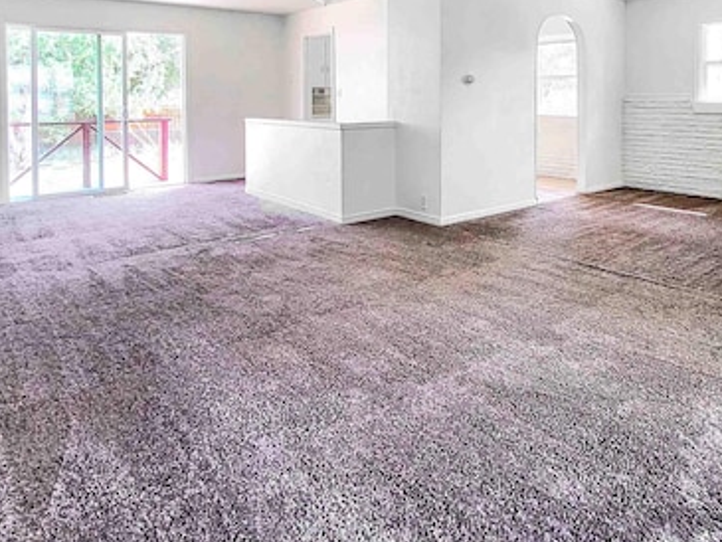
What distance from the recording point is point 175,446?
96.0 inches

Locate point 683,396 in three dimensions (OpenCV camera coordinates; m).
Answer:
(1.31, 0.51, 2.53)

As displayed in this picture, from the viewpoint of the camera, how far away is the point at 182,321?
148 inches

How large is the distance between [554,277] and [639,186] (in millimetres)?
4543

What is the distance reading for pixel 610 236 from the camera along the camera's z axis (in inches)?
214

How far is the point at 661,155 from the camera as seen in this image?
7.70 m

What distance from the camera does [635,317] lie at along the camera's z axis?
347 centimetres

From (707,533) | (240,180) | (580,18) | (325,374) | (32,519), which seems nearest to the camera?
(707,533)

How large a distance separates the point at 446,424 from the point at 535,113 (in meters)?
5.18

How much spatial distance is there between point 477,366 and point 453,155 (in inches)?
142

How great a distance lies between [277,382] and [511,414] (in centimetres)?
102

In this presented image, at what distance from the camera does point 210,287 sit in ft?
14.4

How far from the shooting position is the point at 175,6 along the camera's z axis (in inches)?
341

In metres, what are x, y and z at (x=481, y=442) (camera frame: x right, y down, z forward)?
(0.44, 0.60, 2.32)

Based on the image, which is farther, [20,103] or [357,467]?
[20,103]

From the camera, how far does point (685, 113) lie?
7336 mm

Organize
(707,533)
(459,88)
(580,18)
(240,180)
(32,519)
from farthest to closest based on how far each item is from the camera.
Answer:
(240,180) → (580,18) → (459,88) → (32,519) → (707,533)

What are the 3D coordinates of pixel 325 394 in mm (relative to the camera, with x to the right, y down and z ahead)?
(-130, 501, 2776)

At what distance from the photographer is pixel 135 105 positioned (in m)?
8.77

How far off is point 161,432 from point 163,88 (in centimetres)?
734

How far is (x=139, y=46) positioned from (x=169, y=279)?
17.1ft

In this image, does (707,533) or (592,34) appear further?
(592,34)

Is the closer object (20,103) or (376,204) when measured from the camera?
(376,204)
